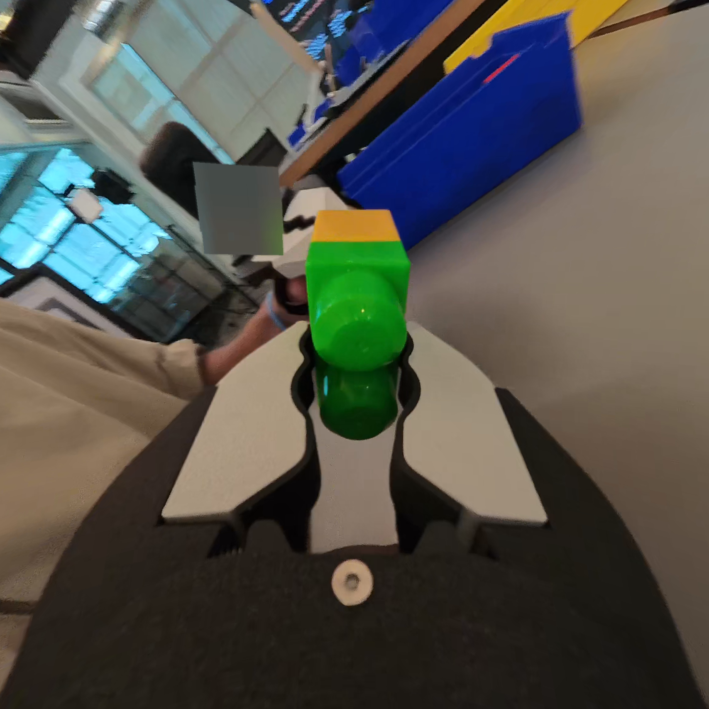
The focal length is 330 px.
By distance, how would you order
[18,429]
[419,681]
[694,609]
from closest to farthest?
[419,681] < [694,609] < [18,429]

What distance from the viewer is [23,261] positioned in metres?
3.71

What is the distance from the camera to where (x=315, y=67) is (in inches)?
40.05

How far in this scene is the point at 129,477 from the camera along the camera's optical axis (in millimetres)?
69

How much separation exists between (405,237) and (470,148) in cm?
11.8

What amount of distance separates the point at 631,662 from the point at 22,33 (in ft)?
17.94

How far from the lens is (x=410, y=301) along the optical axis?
36.4cm

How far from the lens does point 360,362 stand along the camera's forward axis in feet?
0.33

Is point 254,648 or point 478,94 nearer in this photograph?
point 254,648

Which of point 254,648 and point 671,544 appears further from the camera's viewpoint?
point 671,544

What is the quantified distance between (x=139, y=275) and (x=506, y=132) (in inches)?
178.73

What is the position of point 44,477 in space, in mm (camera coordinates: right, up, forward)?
(-217, -86, 237)

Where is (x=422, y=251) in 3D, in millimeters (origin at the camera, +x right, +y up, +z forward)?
(86, 130, 418)

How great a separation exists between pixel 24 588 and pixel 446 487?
274mm

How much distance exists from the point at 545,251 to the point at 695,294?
0.11m

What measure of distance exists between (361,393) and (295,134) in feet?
7.11

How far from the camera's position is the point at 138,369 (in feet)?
1.33

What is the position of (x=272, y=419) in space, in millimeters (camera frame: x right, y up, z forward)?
(-20, -16, 82)

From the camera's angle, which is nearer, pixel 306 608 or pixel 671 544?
pixel 306 608

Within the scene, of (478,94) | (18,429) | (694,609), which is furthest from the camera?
(478,94)

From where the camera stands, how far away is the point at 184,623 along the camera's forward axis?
46mm

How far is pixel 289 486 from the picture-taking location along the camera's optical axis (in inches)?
2.70

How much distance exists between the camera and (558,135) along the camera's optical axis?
362mm
